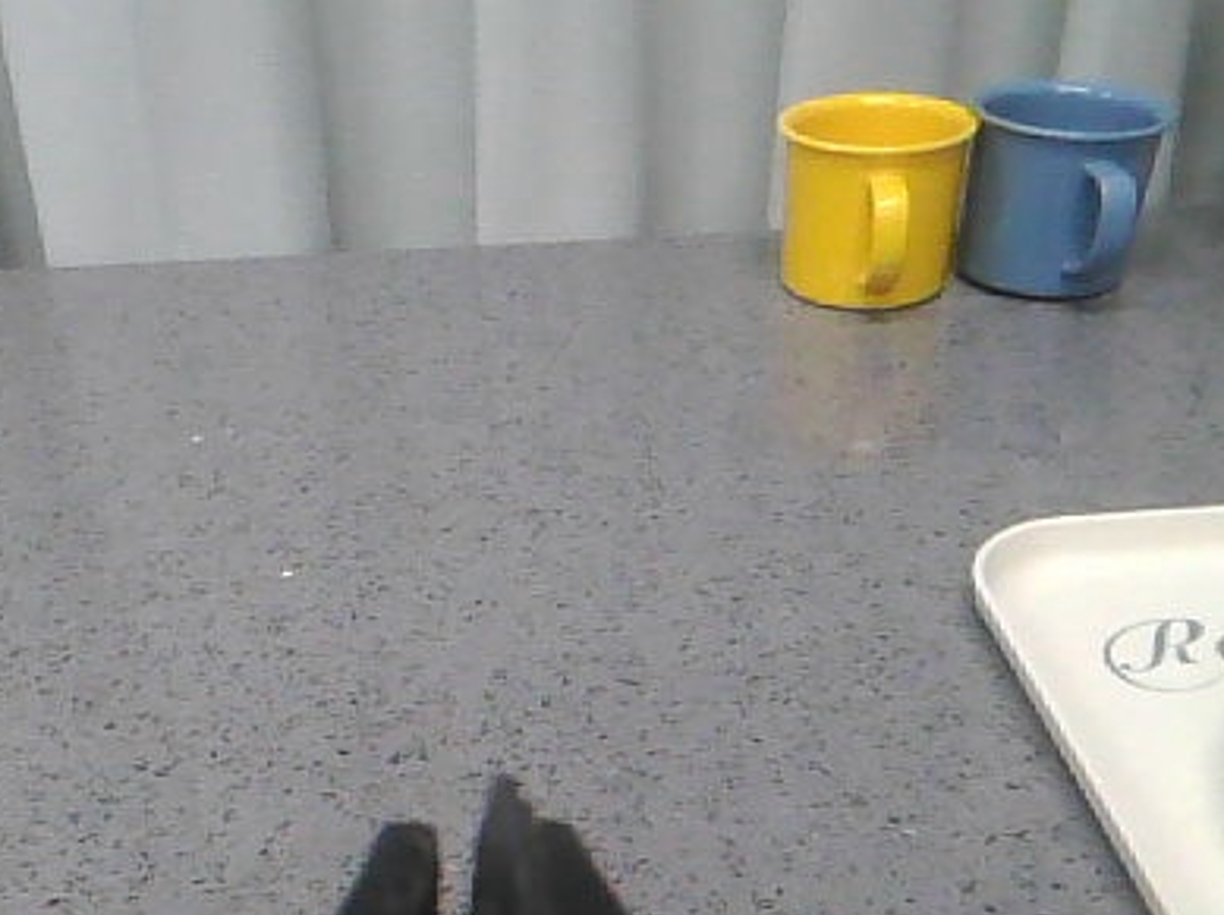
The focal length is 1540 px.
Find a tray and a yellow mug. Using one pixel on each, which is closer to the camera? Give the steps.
Tray: pixel (1134, 621), depth ≈ 42.3 cm
Yellow mug: pixel (882, 155), depth ≈ 58.2 cm
Comparison: 42.3 < 58.2
Answer: tray
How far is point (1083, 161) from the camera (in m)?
0.585
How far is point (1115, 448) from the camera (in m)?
0.517
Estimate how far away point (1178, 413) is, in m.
0.535
